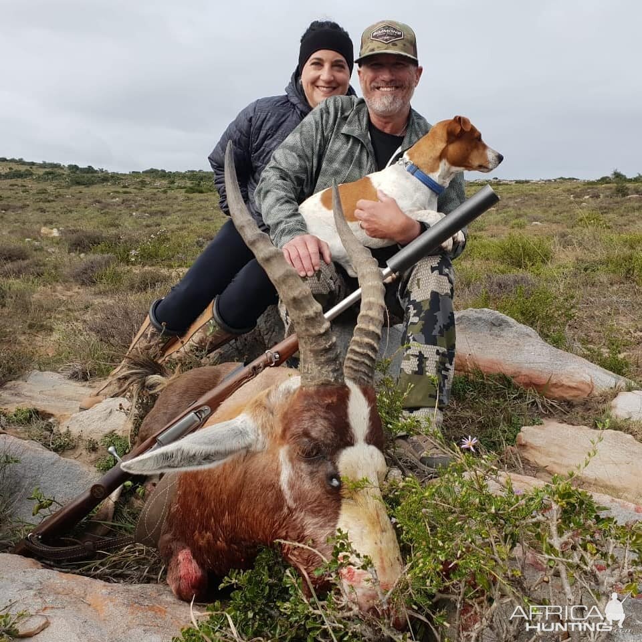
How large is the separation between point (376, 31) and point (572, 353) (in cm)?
381

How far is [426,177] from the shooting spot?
4309mm

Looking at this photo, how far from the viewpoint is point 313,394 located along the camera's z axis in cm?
221

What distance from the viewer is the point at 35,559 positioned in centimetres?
301

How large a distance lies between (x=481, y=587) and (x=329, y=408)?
86 centimetres

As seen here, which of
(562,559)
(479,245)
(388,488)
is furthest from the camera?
(479,245)

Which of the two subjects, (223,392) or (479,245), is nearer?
(223,392)

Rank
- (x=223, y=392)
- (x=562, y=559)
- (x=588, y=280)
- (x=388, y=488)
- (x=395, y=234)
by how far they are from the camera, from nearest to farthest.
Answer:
(x=562, y=559), (x=388, y=488), (x=223, y=392), (x=395, y=234), (x=588, y=280)

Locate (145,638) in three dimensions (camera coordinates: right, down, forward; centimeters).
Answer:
(-70, 126, 211)

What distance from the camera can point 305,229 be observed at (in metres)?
4.01

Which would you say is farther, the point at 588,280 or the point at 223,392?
the point at 588,280

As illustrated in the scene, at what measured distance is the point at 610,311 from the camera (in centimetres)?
714

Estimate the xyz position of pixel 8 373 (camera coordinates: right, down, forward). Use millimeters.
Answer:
(-3450, 579, 5867)

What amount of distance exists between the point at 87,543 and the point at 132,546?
25 cm

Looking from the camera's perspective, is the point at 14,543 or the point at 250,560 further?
the point at 14,543

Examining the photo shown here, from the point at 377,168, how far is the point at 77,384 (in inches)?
159

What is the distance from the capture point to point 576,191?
33.9 metres

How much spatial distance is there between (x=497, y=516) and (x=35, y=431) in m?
3.96

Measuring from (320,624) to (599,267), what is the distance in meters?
9.18

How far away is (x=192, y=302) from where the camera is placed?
4.62 meters

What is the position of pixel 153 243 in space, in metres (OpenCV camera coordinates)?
(-4.73, -2.20, 15.01)

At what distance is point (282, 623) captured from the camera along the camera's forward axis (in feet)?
6.78

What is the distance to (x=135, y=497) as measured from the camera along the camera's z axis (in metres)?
3.66
